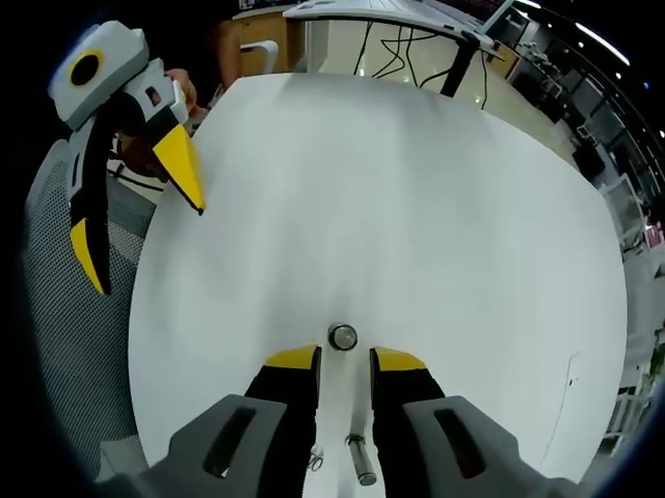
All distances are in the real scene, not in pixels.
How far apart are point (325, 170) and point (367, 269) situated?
107 mm

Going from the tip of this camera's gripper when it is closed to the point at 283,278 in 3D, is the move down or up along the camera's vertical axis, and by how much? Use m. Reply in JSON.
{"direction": "up", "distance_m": 0.041}

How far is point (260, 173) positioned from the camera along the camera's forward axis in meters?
0.205

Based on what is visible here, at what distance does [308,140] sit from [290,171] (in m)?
0.049

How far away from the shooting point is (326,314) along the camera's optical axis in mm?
167

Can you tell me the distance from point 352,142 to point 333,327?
0.194 m

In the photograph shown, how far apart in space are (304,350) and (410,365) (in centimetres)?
5.2

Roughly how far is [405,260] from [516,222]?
17.7cm

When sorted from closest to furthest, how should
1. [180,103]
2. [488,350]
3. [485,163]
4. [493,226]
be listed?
[180,103], [488,350], [493,226], [485,163]

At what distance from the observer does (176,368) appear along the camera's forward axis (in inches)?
5.43

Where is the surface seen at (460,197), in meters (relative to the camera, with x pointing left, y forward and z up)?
(-0.134, 0.214, 0.062)

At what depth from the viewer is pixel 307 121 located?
234mm

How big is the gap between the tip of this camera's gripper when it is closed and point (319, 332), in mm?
42

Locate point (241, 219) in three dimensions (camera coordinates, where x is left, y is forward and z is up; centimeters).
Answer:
(9.2, 18.8, 3.1)

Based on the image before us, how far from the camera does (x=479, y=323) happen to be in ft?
0.563

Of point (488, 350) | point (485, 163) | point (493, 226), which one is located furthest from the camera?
point (485, 163)

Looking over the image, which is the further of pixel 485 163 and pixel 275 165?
pixel 485 163

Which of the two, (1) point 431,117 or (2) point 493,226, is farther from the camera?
(1) point 431,117

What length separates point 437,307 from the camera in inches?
6.87

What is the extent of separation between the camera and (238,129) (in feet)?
0.745

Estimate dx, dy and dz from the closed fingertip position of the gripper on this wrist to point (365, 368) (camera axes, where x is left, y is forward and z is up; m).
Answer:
(-0.015, 0.030, -0.029)

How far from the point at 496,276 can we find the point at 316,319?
185 mm

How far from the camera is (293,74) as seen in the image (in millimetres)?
280

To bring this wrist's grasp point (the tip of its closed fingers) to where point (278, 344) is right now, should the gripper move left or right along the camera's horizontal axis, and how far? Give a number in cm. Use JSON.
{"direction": "left", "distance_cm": 5.2}

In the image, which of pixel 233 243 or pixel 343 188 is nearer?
pixel 233 243

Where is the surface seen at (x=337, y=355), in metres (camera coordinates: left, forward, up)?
(0.003, 0.158, -0.079)

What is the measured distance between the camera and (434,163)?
0.743ft
